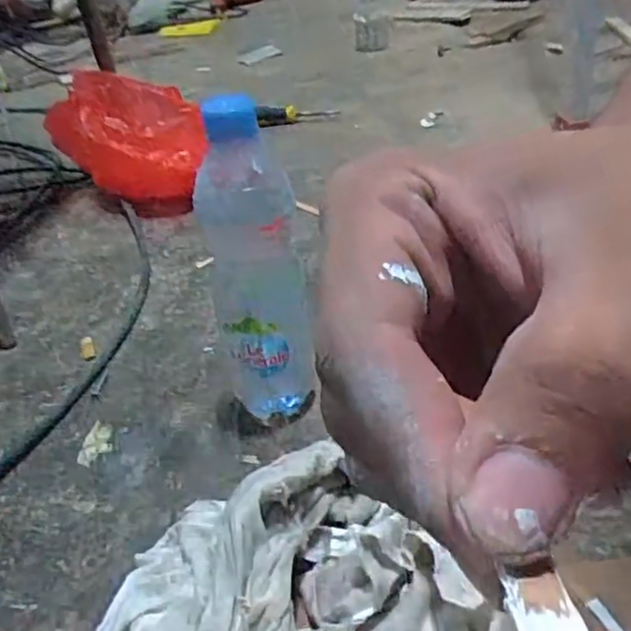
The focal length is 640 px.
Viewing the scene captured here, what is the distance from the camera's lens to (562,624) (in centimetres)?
9.1

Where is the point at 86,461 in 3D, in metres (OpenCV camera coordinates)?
(-0.171, 0.109, 0.483)

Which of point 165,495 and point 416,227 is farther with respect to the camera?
point 165,495

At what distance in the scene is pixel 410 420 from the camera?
0.103m

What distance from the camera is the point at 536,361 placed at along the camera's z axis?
0.305 feet

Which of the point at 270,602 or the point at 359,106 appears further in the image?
the point at 359,106

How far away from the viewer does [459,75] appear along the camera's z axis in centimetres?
116.0

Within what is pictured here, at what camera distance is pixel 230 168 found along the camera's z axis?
1.294 ft

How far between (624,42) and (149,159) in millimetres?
937

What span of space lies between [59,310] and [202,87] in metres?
0.748

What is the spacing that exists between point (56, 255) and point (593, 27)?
1.097m

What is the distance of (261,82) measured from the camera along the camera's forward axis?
4.250ft

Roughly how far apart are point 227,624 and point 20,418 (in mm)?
307

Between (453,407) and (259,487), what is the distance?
0.254 metres

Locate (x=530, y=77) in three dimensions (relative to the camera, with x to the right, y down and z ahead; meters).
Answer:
(0.371, -0.412, 1.112)

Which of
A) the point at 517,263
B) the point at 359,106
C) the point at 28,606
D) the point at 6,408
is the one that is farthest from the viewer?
the point at 359,106

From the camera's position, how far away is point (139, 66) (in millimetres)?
1364

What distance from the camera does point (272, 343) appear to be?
0.442m

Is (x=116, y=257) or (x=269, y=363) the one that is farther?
(x=116, y=257)

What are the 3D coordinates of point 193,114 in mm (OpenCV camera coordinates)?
(-151, -248, 794)

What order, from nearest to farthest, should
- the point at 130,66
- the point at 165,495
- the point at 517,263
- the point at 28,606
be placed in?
the point at 517,263, the point at 28,606, the point at 165,495, the point at 130,66

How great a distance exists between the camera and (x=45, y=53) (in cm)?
155.3

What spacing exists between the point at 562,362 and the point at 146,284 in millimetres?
630
